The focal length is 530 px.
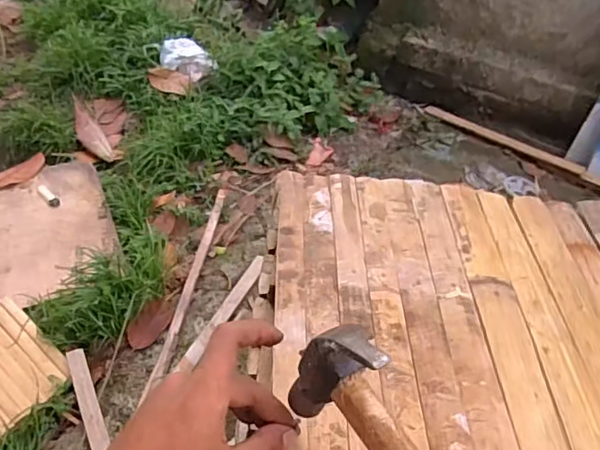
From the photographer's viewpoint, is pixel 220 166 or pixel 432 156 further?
pixel 432 156

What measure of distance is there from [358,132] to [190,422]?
1.42m

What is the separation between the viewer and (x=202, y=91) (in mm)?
1518

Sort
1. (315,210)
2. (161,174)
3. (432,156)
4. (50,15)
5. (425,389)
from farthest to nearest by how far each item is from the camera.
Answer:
1. (50,15)
2. (432,156)
3. (161,174)
4. (315,210)
5. (425,389)

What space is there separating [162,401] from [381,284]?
0.817 ft

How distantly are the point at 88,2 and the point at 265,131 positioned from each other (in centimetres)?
80.5

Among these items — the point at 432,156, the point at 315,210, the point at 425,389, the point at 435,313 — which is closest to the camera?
the point at 425,389

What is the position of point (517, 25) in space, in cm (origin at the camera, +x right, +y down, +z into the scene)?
(59.1, -54.2, 166.7)

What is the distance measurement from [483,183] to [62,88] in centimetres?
118.0

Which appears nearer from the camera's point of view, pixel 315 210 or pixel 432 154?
pixel 315 210

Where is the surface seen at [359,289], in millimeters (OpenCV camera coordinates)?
(50, 58, 473)

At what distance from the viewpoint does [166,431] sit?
275 millimetres

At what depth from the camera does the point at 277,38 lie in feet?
5.44

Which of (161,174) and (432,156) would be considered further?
(432,156)

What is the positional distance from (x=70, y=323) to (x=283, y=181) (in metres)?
0.56

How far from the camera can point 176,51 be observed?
1.60 meters

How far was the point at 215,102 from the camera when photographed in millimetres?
1474

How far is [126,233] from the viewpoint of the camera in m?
1.14

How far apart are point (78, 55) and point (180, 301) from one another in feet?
2.97

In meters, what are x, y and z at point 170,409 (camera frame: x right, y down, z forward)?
(-0.073, 0.104, 0.284)

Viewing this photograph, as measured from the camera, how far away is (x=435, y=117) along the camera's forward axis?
5.610 ft

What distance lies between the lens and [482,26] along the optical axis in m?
1.70

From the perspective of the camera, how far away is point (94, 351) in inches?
35.64
